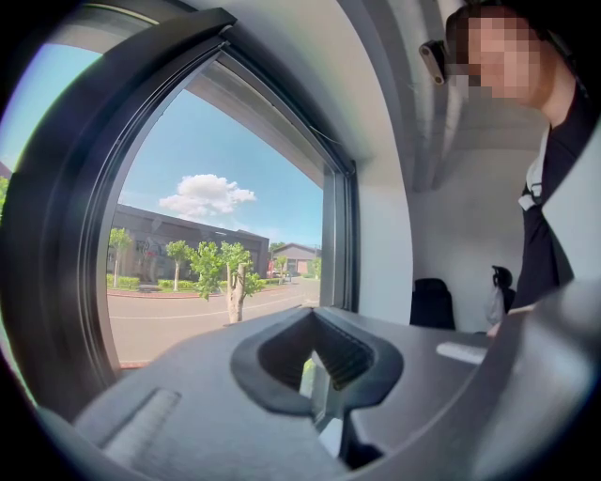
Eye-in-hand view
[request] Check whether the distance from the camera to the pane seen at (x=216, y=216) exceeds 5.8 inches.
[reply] yep
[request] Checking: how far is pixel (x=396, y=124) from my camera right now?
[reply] 24.8 inches
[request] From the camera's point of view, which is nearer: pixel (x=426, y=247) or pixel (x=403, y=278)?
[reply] pixel (x=403, y=278)
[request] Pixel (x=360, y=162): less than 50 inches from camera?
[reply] yep
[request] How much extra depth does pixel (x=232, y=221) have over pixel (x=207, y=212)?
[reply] 2.4 inches
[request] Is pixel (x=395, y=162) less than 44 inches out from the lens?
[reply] yep
